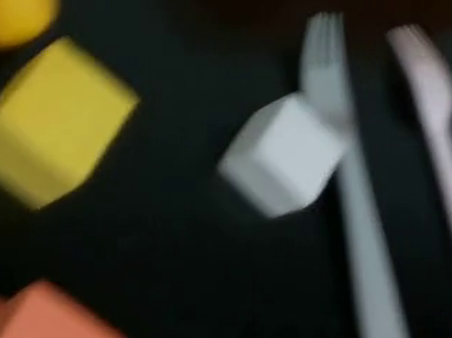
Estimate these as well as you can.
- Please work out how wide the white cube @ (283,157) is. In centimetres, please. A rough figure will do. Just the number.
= 5
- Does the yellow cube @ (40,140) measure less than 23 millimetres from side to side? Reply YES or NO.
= NO.
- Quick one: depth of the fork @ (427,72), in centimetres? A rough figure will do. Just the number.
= 46
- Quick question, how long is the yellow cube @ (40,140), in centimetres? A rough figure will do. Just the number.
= 5
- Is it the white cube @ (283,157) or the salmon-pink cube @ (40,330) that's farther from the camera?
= white cube
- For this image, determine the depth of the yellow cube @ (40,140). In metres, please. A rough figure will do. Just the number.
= 0.28
